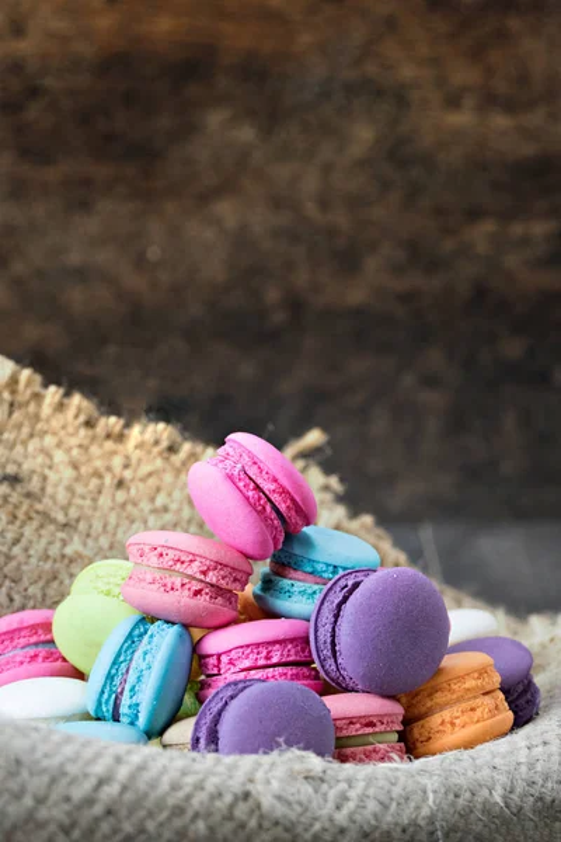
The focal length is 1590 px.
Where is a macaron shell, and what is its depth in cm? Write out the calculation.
Location: (380, 637)
Edges: (370, 692), (414, 570)
Apparent size = √((414 − 370)² + (692 − 570)²) = 130 px
Actual size ≈ 4.2 cm
Distance = focal length × actual size ÷ apparent size = 1590 × 4.2 ÷ 130 = 51.4 cm
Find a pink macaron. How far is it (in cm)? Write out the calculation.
Location: (251, 496)
Edges: (197, 462), (299, 531)
Apparent size = √((299 − 197)² + (531 − 462)²) = 123 px
Actual size ≈ 4.3 cm
Distance = focal length × actual size ÷ apparent size = 1590 × 4.3 ÷ 123 = 55.6 cm
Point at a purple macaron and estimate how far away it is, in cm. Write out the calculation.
Location: (264, 720)
Edges: (195, 722), (331, 719)
Apparent size = √((331 − 195)² + (722 − 719)²) = 136 px
Actual size ≈ 4.1 cm
Distance = focal length × actual size ÷ apparent size = 1590 × 4.1 ÷ 136 = 47.9 cm
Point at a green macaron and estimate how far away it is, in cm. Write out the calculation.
Location: (91, 612)
Edges: (70, 663), (115, 559)
Apparent size = √((115 − 70)² + (663 − 559)²) = 113 px
Actual size ≈ 4.0 cm
Distance = focal length × actual size ÷ apparent size = 1590 × 4.0 ÷ 113 = 56.3 cm
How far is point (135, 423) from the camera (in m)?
0.694
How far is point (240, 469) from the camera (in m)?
0.557
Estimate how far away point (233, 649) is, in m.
0.533
